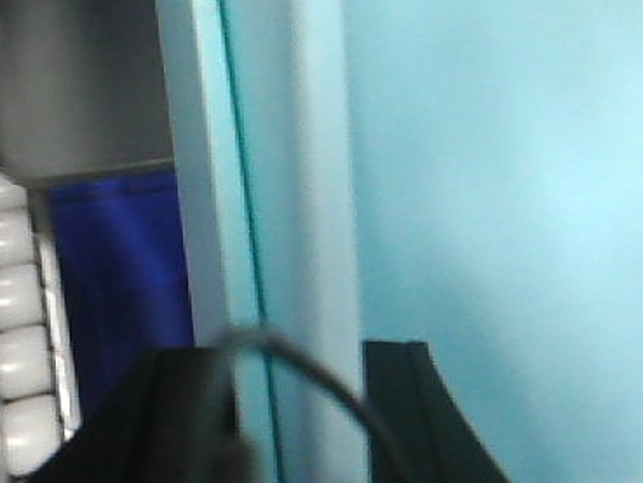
pale blue wall position in the image - (565,119)
